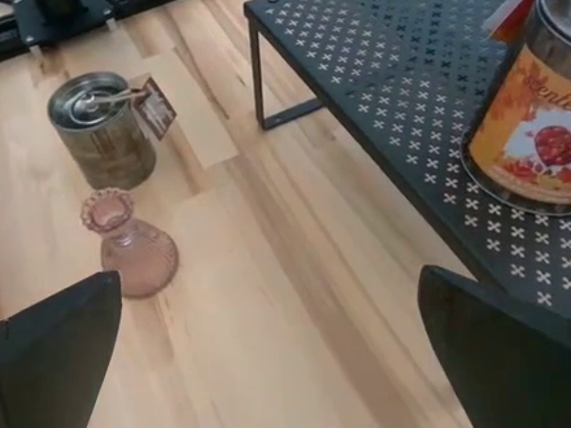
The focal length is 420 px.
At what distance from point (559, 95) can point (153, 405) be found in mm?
309

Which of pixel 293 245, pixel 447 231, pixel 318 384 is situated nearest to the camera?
pixel 447 231

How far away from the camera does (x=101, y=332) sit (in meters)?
0.088

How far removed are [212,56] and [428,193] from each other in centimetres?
37.6

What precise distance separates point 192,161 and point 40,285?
18.7 centimetres

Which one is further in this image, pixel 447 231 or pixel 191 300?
pixel 191 300

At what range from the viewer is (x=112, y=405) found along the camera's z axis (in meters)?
0.304

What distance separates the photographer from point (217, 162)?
430 millimetres

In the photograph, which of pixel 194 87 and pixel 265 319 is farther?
pixel 194 87

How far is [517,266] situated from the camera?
0.729 feet

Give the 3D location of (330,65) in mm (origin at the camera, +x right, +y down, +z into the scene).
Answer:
(31, -105, 303)

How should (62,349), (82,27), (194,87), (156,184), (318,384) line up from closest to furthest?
(62,349) < (318,384) < (156,184) < (194,87) < (82,27)

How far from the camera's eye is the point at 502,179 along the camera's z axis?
0.757 ft

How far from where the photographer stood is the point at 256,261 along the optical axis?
37.1 cm

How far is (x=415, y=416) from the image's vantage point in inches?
12.17

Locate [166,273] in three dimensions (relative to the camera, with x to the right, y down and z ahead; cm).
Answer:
(-10.4, 5.2, 36.0)

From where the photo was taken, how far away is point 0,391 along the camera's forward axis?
0.055 m

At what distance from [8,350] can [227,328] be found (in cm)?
28.9

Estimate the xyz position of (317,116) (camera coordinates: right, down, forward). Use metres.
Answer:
(0.033, -0.107, 0.466)

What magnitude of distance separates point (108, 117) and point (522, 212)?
0.307 metres

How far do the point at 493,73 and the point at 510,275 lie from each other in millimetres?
150

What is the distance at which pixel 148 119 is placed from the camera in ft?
1.230

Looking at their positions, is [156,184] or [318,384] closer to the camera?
[318,384]
